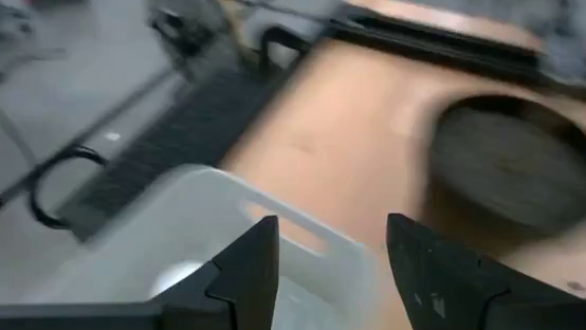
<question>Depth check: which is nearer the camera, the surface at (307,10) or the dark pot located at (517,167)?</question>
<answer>the dark pot located at (517,167)</answer>
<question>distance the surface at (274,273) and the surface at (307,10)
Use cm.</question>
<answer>about 257 cm</answer>
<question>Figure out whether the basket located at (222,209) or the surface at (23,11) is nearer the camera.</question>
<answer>the basket located at (222,209)</answer>
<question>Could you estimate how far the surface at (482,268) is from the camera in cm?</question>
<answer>about 7 cm</answer>
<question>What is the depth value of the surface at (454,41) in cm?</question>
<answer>about 47 cm</answer>
